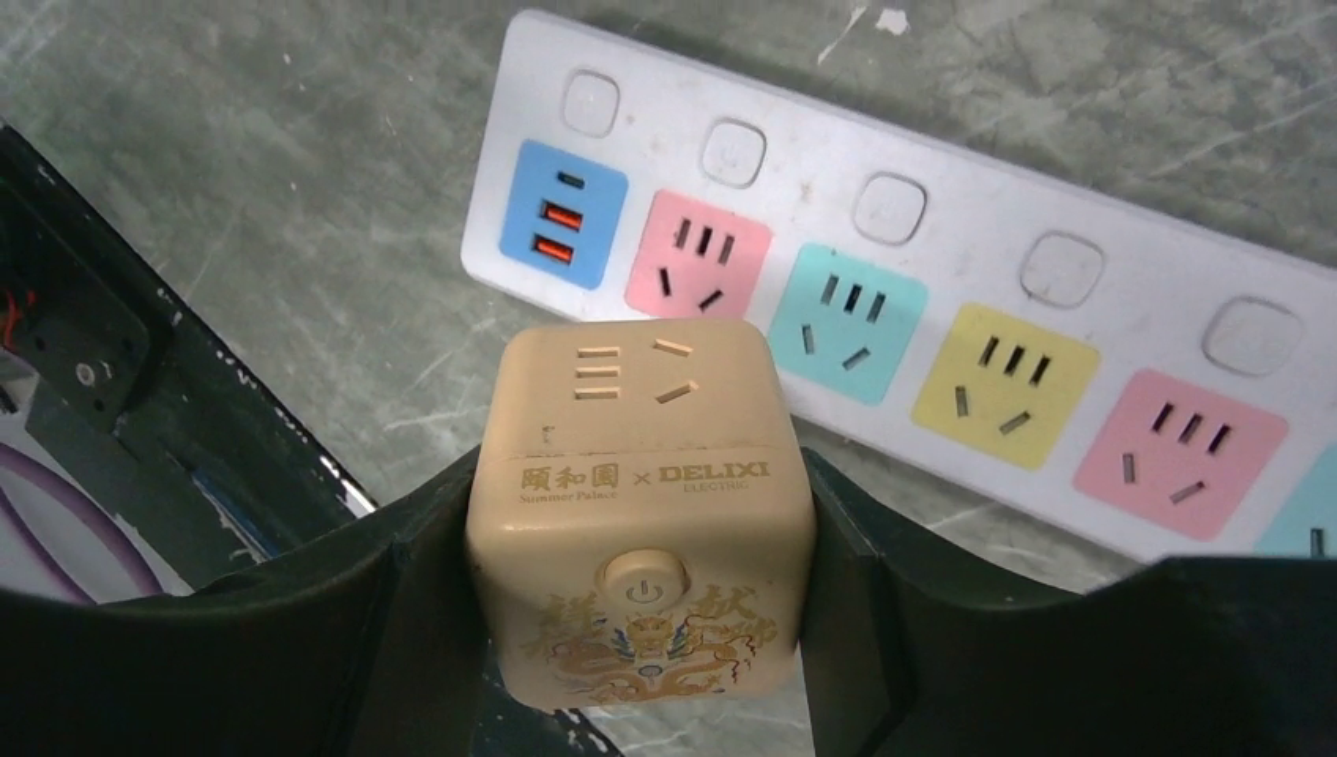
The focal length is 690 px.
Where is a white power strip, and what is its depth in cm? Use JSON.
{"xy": [1050, 343], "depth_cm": 16.3}
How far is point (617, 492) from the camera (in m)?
0.11
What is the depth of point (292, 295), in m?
0.27
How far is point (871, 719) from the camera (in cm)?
8.4
